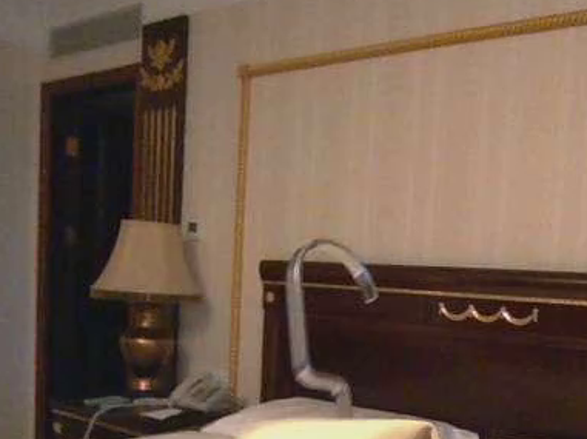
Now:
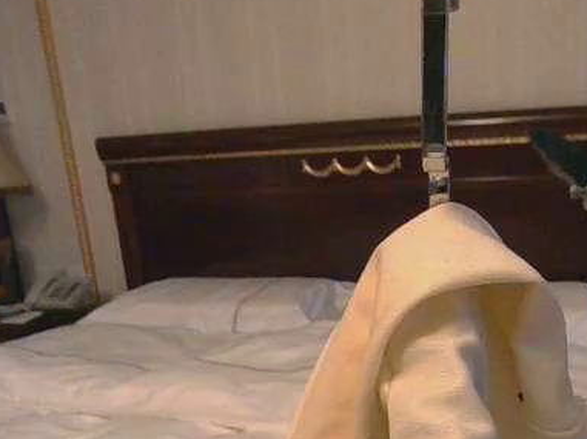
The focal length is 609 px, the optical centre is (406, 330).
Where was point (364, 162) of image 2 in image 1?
[500, 312]
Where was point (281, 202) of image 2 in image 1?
[413, 339]
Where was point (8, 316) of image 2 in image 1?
[152, 409]
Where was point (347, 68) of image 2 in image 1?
[496, 220]
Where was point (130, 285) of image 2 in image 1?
[262, 397]
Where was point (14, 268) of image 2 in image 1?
[172, 365]
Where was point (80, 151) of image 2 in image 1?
[247, 270]
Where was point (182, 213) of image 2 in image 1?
[321, 337]
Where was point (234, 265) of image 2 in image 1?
[360, 394]
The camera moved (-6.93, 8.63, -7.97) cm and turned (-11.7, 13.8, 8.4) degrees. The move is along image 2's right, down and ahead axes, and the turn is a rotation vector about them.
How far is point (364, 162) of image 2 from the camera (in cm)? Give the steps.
Match in image 1: (500, 312)
Lens distortion: small
With the camera's turn undone = (500, 312) rotated by (11.7, -13.8, -8.4) degrees = (340, 182)
Disparity in x = 340 − 364 = -24 px
Pixels from centre = 340 − 406 = -66 px
Depth = (focal length × move right − pixels from centre × move ahead) / disparity = (609 × (-6.93) − (-66) × (-7.97)) / (-24) = (-4220.37 − 526.02) / (-24) = -4746.39 / (-24) = 197.8 cm
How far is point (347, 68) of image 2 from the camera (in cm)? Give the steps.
Match in image 1: (496, 220)
Lens distortion: small
With the camera's turn undone = (496, 220) rotated by (11.7, -13.8, -8.4) degrees = (322, 83)
Disparity in x = 322 − 347 = -25 px
Pixels from centre = 322 − 406 = -84 px
Depth = (focal length × move right − pixels from centre × move ahead) / disparity = (609 × (-6.93) − (-84) × (-7.97)) / (-25) = (-4220.37 − 669.48) / (-25) = -4889.85 / (-25) = 195.6 cm
